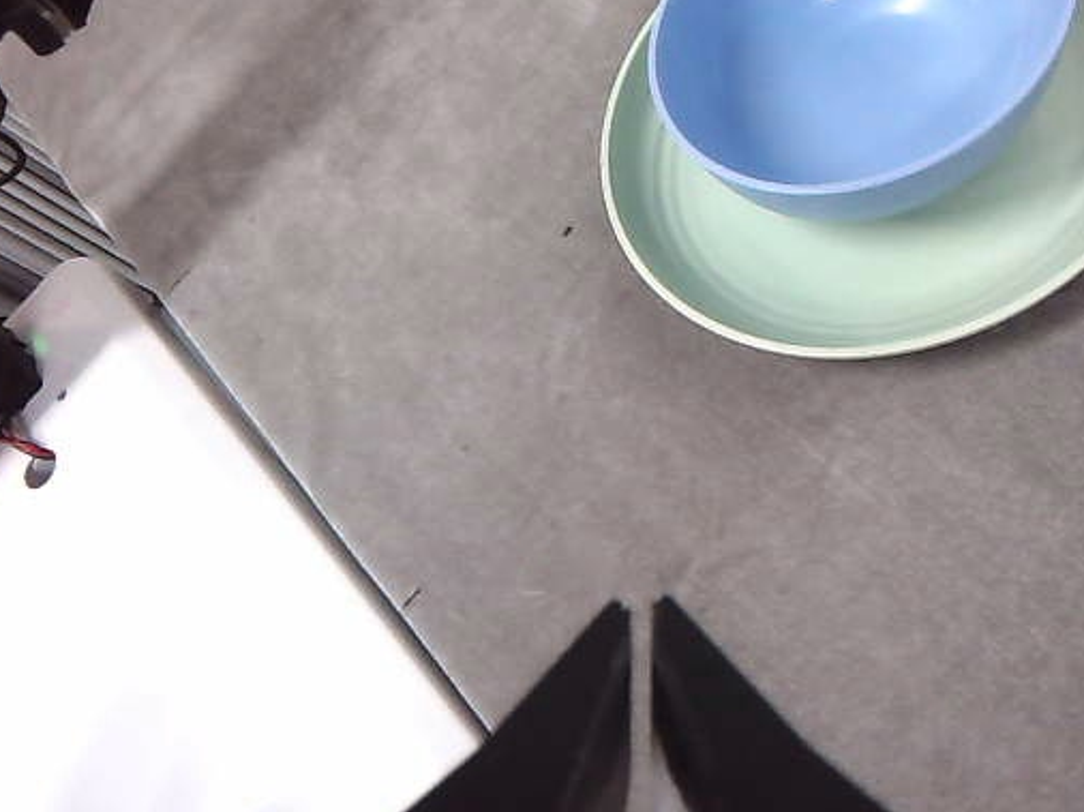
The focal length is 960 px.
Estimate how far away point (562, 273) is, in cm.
39.2
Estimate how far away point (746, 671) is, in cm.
30.9
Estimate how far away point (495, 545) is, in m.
0.359
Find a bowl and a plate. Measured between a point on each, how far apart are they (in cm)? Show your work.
Bowl: pixel (855, 48), depth: about 36.2 cm
Plate: pixel (922, 279), depth: about 32.8 cm
Gap across the image: about 9.2 cm
Depth gap = 36.2 - 32.8 = 3.4 cm
Total distance = sqrt(gap across the image^2 + depth gap^2) = sqrt(9.2^2 + 3.4^2) = 9.8 cm
